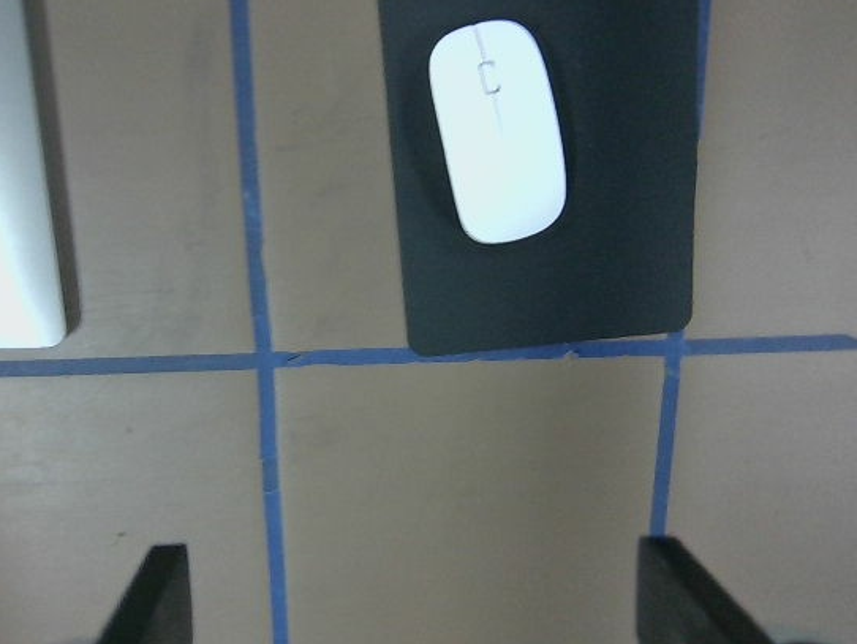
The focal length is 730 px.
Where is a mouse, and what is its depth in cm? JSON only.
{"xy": [497, 116], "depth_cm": 36.2}
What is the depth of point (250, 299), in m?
0.410
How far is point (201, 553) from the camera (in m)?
0.450
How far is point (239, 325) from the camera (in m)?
0.413
